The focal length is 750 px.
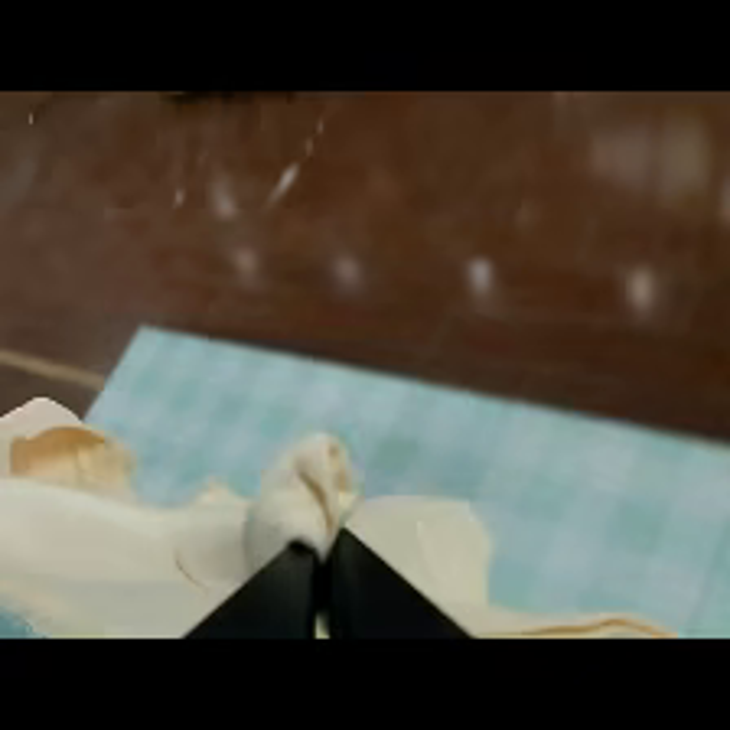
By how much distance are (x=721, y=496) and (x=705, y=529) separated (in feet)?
0.094

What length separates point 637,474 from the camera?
0.611 meters

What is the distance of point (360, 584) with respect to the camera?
156mm

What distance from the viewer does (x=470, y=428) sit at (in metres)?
0.701

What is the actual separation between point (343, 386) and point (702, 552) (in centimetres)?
37.3

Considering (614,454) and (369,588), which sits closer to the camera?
(369,588)

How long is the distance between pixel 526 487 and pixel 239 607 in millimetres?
545

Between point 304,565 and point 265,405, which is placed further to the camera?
point 265,405

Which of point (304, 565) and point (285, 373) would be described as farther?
point (285, 373)

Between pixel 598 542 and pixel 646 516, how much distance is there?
0.140ft

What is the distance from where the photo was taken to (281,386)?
0.834m

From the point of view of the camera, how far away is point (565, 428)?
0.657 metres

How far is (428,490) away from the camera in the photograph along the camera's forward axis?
2.251 feet

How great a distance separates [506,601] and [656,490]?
14.9 centimetres

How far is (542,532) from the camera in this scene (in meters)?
0.622

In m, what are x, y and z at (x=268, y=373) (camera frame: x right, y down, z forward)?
(-0.055, -0.037, 0.851)

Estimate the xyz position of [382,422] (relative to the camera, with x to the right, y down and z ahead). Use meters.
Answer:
(0.066, 0.017, 0.749)

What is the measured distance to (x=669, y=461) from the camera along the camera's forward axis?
59.9cm

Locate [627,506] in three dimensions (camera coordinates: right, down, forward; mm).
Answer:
(250, 82, 603)

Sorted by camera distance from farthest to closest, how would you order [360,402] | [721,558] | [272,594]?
[360,402] → [721,558] → [272,594]

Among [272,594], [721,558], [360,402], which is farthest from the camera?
[360,402]

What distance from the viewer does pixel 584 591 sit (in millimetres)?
581

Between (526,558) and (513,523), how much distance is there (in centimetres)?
3.3
